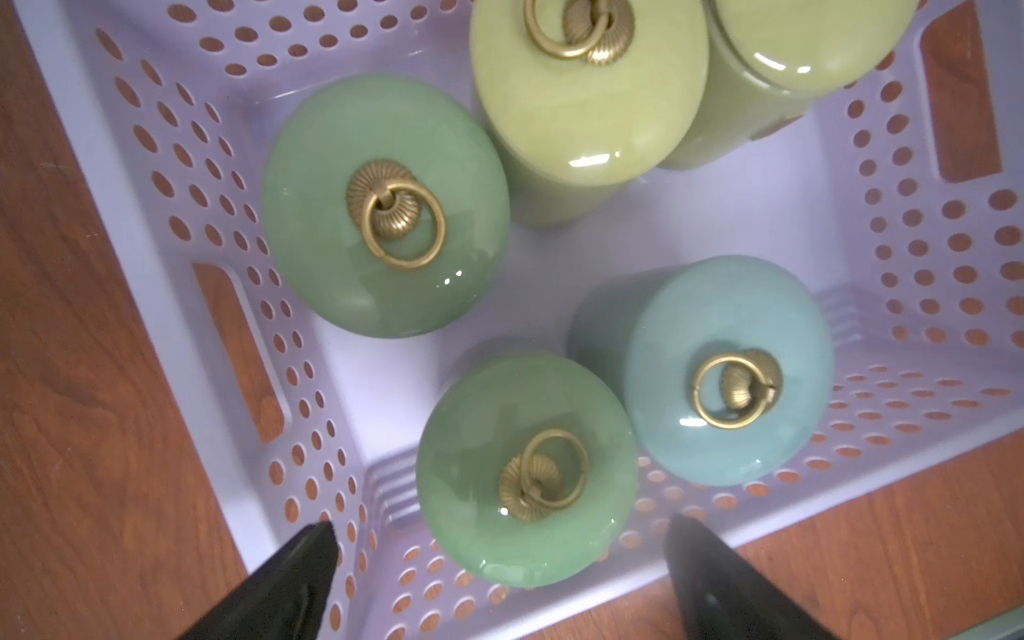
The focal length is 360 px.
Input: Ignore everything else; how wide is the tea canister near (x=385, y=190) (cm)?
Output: Approximately 7.9 cm.
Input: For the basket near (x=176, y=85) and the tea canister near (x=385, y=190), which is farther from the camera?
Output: The basket.
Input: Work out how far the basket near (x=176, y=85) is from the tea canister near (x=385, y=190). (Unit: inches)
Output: Approximately 5.1 in.
